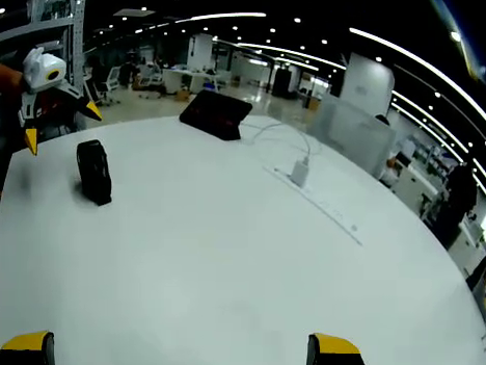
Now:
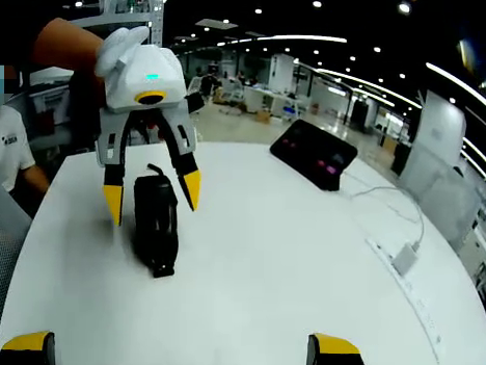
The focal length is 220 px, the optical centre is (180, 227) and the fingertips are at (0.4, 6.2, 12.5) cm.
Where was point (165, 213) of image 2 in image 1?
[99, 160]
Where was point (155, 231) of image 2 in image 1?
[94, 171]
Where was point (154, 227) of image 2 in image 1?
[93, 168]
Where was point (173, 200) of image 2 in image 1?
[103, 152]
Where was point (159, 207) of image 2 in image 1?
[95, 156]
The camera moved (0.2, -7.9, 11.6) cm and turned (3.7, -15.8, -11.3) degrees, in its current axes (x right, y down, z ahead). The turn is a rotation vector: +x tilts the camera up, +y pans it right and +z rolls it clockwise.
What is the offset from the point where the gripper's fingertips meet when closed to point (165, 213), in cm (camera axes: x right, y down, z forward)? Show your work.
In image 1: (99, 160)
Lens distortion: too large to triangulate
Depth ≈ 23.0 cm
Right of the camera = (x − centre x) × depth / focal length = (165 − 180) × 23.0 / 220 = -1.6 cm
Down from the camera = (y − centre y) × depth / focal length = (213 − 227) × 23.0 / 220 = -1.5 cm
From the fingertips = (right, down, depth) − fingertips = (-1.6, -1.5, 23.0) − (0.4, 6.2, 12.5) = (-2.0, -7.7, 10.5) cm
If I closed now, would that point be between the fingertips? no
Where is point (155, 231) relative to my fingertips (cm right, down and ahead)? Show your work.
In image 1: (94, 171)
Lens distortion: too large to triangulate
Depth ≈ 23.4 cm
Right of the camera = (x − centre x) × depth / focal length = (155 − 180) × 23.4 / 220 = -2.7 cm
Down from the camera = (y − centre y) × depth / focal length = (231 − 227) × 23.4 / 220 = 0.4 cm
From the fingertips = (right, down, depth) − fingertips = (-2.7, 0.4, 23.4) − (0.4, 6.2, 12.5) = (-3.1, -5.8, 10.9) cm
If I closed now, would that point be between the fingertips? no
